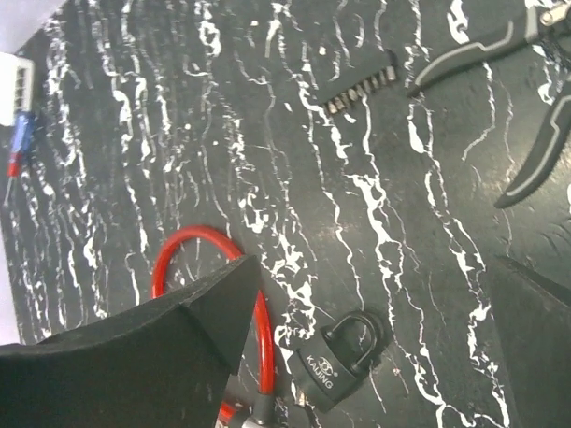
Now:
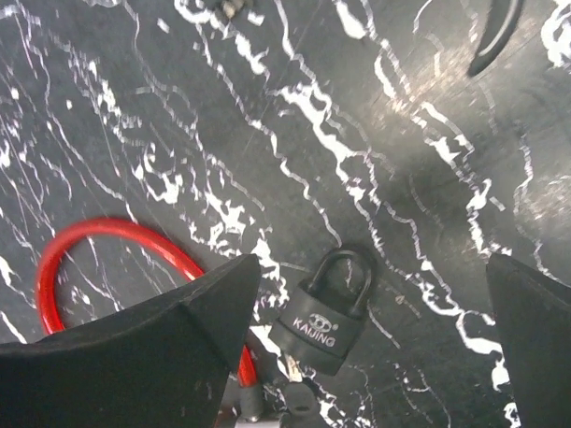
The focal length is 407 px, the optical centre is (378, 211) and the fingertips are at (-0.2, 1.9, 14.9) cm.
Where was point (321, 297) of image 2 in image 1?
[333, 346]
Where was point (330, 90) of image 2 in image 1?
[387, 186]
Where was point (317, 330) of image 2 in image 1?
[322, 371]
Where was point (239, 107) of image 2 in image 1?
[321, 178]
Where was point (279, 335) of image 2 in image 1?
[295, 362]
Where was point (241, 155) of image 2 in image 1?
[312, 214]
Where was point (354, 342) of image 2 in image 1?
[350, 393]
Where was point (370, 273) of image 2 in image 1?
[376, 341]
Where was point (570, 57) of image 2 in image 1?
out of view
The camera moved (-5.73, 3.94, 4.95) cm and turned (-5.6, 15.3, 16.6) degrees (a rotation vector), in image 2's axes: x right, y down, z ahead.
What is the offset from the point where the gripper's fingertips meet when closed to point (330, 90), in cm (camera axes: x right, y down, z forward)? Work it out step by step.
Same point in image 1: (387, 186)
Lens distortion: small
With the camera's turn undone = (387, 186) rotated by (5.6, -15.3, -16.6) degrees = (263, 159)
Shift in y = 159 - 90 = 69 px
Pixels from centre = 159 - 211 = -52 px
Depth = (focal length * move down - pixels from centre * move ahead) / shift = (407 * 3.94 - (-52) * 4.95) / 69 = (1603.58 - (-257.4)) / 69 = 1860.98 / 69 = 27.0 cm
Right of the camera = (x - centre x) * depth / focal length = (330 - 378) * 27.0 / 407 = -3.2 cm
Down from the camera = (y - centre y) * depth / focal length = (90 - 211) * 27.0 / 407 = -8.0 cm
Offset = (right, down, depth) - fingertips = (-3.2, -8.0, 27.0) - (-0.2, 1.9, 14.9) = (-3.0, -9.9, 12.1) cm
Between the fingers? no
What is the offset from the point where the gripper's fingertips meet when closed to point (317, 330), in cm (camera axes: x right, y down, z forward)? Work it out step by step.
Same point in image 1: (322, 371)
Lens distortion: small
With the camera's turn undone = (322, 371) rotated by (5.6, -15.3, -16.6) degrees = (255, 360)
Shift in x = 255 - 317 = -62 px
Pixels from centre = 255 - 378 = -123 px
Depth = (focal length * move right - pixels from centre * move ahead) / shift = (407 * (-5.73) - (-123) * 4.95) / (-62) = (-2332.11 - (-608.85)) / (-62) = -1723.26 / (-62) = 27.8 cm
Right of the camera = (x - centre x) * depth / focal length = (317 - 378) * 27.8 / 407 = -4.2 cm
Down from the camera = (y - centre y) * depth / focal length = (330 - 211) * 27.8 / 407 = 8.1 cm
Offset = (right, down, depth) - fingertips = (-4.2, 8.1, 27.8) - (-0.2, 1.9, 14.9) = (-4.0, 6.2, 12.9) cm
Between the fingers? no
